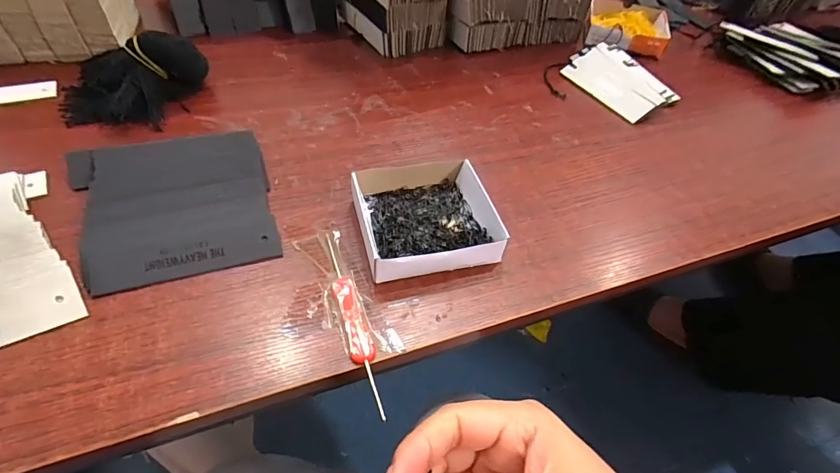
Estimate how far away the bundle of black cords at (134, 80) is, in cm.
41.9
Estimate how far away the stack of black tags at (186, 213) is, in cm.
33.5
